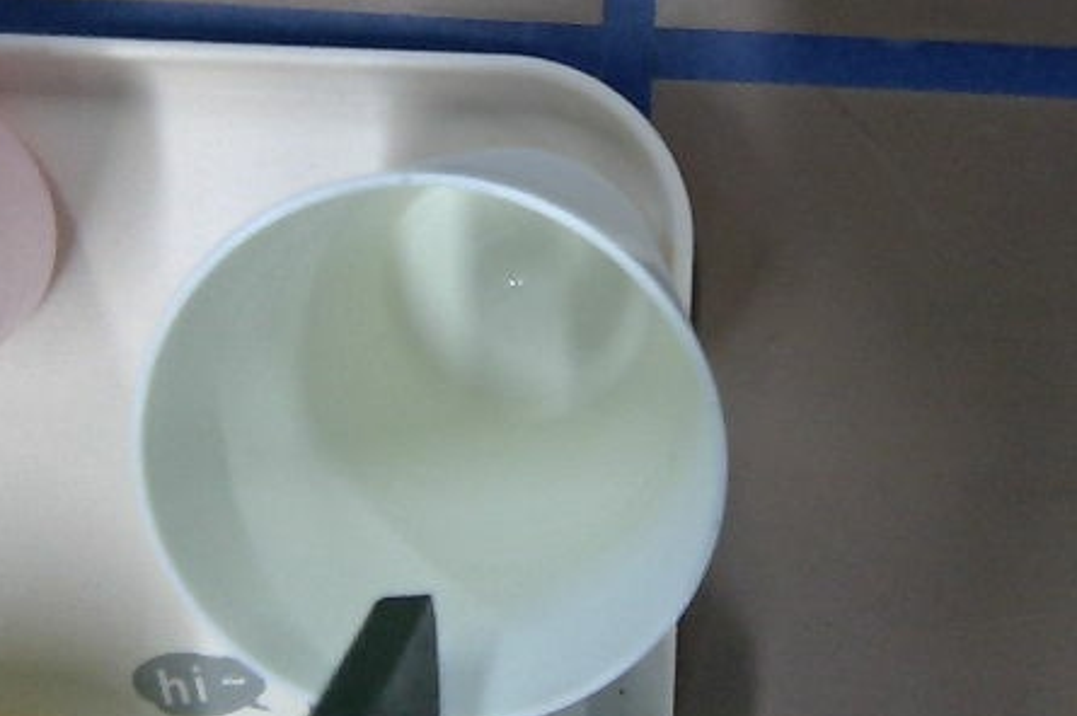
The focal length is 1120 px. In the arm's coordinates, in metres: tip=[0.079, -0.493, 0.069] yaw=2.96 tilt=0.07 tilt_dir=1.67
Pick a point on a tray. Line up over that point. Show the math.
Tray: pixel (160, 139)
Where the gripper would land: (757, 423)
Offset right in the picture ≈ -0.114 m
Offset up in the picture ≈ 0.063 m
Picture right, in the arm's axes = (cos(yaw), sin(yaw)) = (cos(2.96), sin(2.96)) = (-0.984, 0.181)
Picture up, in the arm's axes = (-sin(yaw), cos(yaw)) = (-0.181, -0.984)
Move = offset right * picture right + offset up * picture up = -0.114 * (-0.984, 0.181) + 0.063 * (-0.181, -0.984) = (0.101, -0.083) m
New position = tip + move = (0.079, -0.493) + (0.101, -0.083) = (0.180, -0.576) m
Distance to move = sqrt(0.101^2 + (-0.083)^2) = 0.131 m
Already lined up (within 0.02 m)? 0.131 >= 0.02, so no
